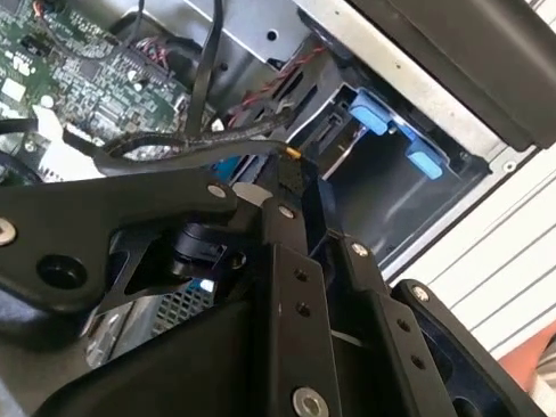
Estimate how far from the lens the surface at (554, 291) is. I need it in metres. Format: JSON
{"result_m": 0.427}

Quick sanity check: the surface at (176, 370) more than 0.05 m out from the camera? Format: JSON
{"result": true}

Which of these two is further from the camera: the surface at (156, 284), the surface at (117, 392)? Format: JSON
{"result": "surface at (156, 284)"}

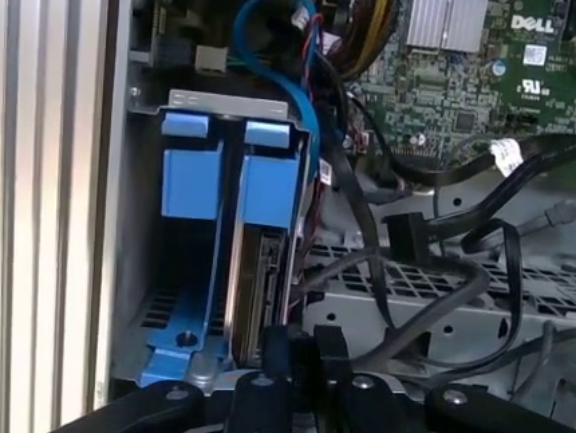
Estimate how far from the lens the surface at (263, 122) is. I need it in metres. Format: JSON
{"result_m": 0.197}

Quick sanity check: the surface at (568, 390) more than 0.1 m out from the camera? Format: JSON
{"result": true}

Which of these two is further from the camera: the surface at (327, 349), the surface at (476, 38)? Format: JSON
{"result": "surface at (476, 38)"}

